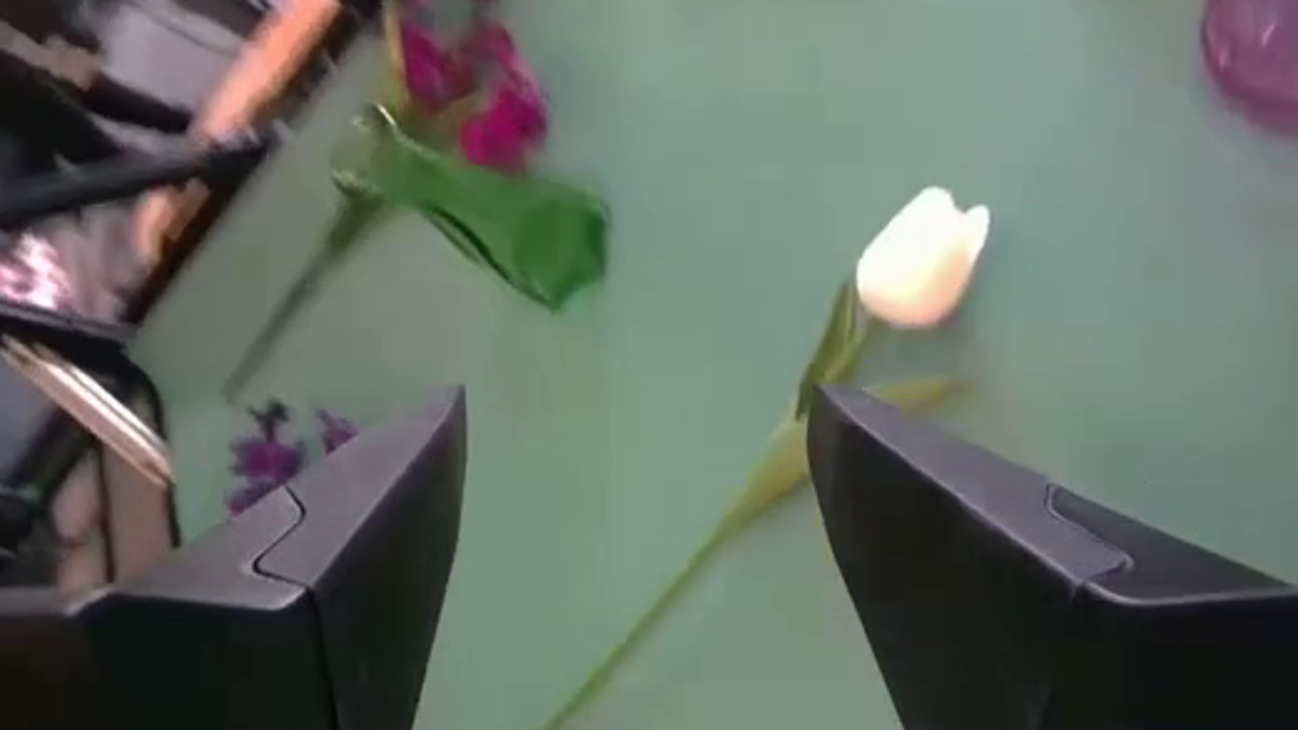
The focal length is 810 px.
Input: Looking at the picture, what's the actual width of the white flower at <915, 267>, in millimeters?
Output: 34mm, roughly.
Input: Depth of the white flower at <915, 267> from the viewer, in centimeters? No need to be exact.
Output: About 27cm.
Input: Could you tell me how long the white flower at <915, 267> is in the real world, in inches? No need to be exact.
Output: I'd guess 2in.
